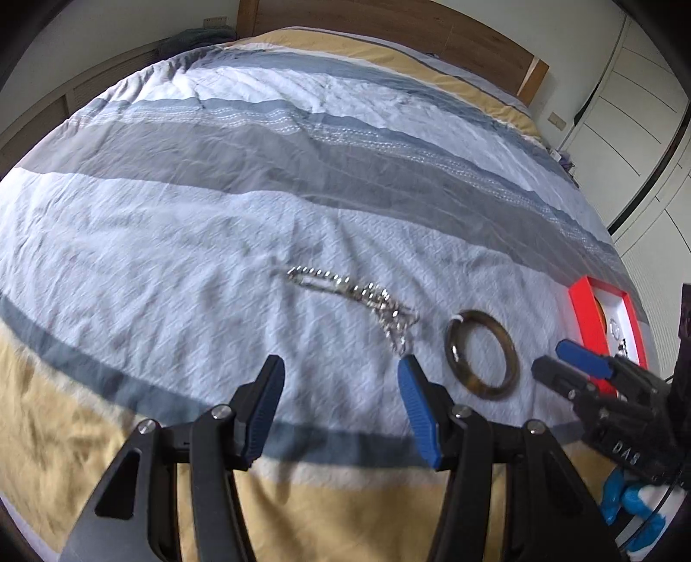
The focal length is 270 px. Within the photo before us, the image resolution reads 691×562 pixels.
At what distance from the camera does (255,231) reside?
0.198 m

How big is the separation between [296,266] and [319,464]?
132 millimetres

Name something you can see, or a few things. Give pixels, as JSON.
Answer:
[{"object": "silver chain bracelet", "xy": [354, 298]}, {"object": "dark brown bangle", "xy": [482, 352]}]

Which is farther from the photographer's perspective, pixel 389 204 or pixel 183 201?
pixel 389 204

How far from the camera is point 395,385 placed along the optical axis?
0.526 feet

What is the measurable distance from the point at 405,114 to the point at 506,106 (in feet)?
3.178

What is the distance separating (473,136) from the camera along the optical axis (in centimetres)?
51.2

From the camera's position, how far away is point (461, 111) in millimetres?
643

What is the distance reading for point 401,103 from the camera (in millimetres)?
505

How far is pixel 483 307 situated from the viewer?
21.3 centimetres

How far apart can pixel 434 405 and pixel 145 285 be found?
19.2 cm

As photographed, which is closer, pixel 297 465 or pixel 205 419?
pixel 205 419

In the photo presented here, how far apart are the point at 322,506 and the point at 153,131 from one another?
18.39 inches

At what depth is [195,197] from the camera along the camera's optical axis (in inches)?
8.13

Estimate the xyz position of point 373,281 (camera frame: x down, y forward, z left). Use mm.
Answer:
(-7, 197, -23)

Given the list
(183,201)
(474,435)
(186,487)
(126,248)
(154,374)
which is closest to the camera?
(474,435)

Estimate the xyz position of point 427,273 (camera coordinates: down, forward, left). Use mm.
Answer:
(-15, 215, -72)

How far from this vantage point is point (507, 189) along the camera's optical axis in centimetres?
38.2
